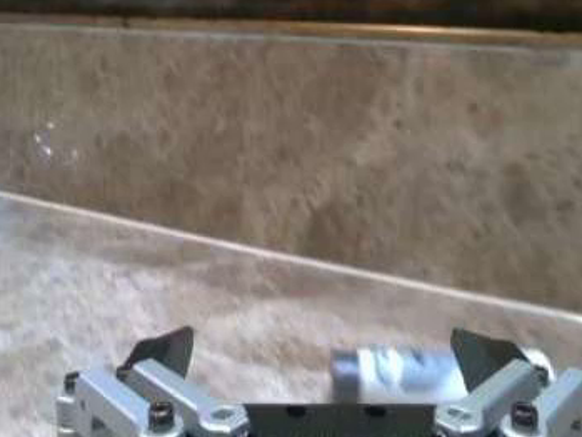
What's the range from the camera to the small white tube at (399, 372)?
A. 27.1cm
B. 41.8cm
A.
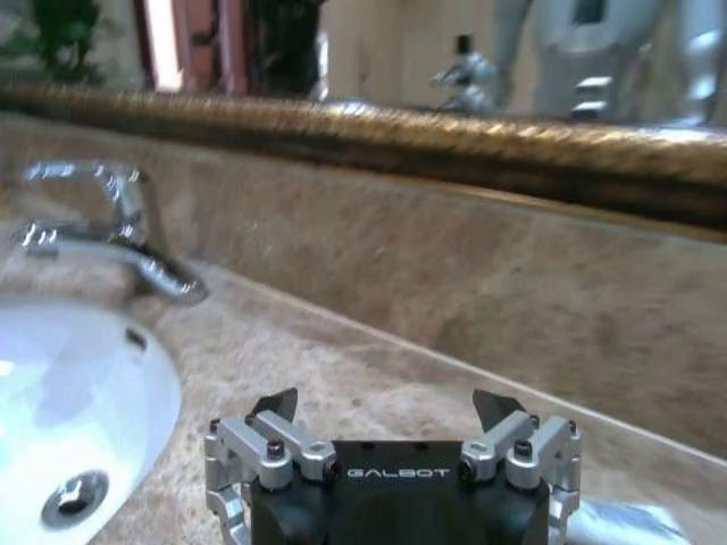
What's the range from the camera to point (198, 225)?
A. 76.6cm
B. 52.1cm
B.
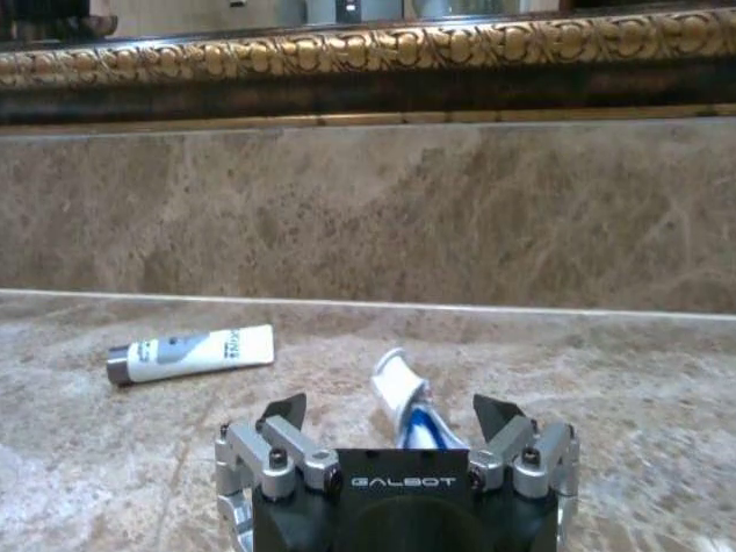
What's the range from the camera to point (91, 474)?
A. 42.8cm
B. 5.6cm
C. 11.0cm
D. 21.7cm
D.
